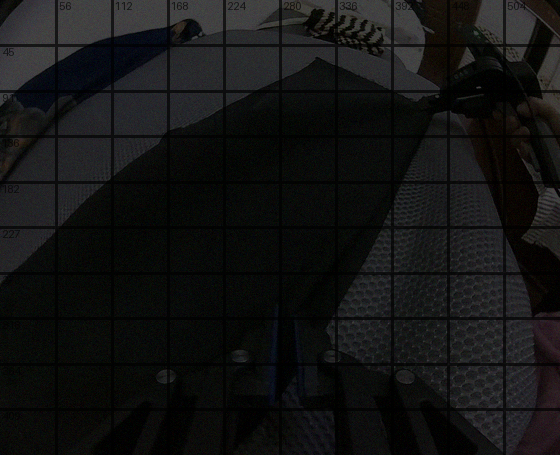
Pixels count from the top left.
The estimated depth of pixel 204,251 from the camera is 14 centimetres.
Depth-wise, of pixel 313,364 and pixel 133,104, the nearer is pixel 313,364.
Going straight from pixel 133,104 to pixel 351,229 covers 32 centimetres.
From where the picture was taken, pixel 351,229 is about 14 centimetres away.
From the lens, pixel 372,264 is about 14 centimetres away.
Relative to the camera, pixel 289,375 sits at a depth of 10 centimetres.
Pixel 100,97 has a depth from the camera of 29 centimetres.
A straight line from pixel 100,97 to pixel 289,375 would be 48 centimetres long.
